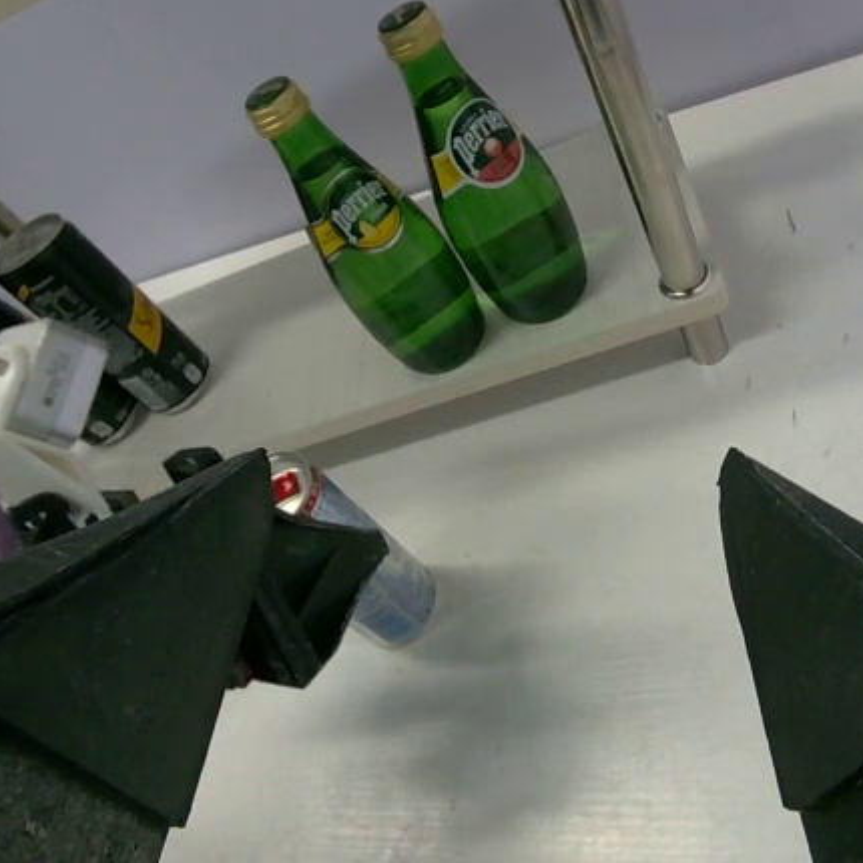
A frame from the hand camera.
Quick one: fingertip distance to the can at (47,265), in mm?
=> 431 mm
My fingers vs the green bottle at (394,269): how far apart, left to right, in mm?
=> 64 mm to the left
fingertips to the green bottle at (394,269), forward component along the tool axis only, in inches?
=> 9.1 in
